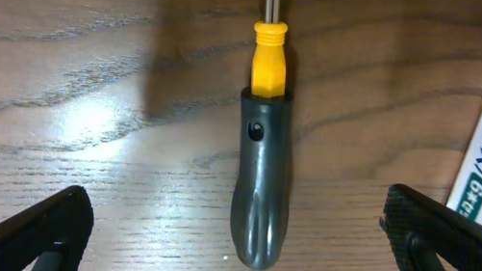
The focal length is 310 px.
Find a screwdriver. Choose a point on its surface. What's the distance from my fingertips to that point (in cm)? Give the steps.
Where the fingertips would meet: at (231, 211), depth ≈ 9.5 cm
Screwdriver: at (259, 207), depth ≈ 11.4 cm
Forward = object depth − fingertip depth = 11.4 − 9.5 = 1.9 cm
Right of the fingertips ≈ 1.0 cm
Down from the fingertips ≈ 0.6 cm
Total distance = √(forward² + right² + down²) = √(1.9² + 1.0² + 0.6²) = 2.2 cm
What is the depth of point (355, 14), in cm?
10.7
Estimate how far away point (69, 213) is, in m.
0.084
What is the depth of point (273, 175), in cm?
11.0
